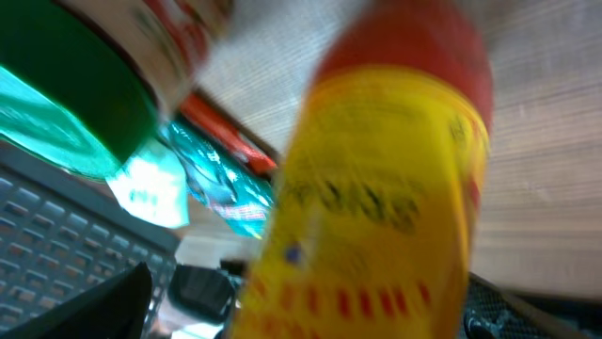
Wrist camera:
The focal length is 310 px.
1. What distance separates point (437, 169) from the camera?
70 mm.
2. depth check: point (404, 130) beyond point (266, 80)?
Nope.
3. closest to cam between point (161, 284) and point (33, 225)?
Point (33, 225).
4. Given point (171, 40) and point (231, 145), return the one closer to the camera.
Point (171, 40).
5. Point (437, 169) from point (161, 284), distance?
577 mm.
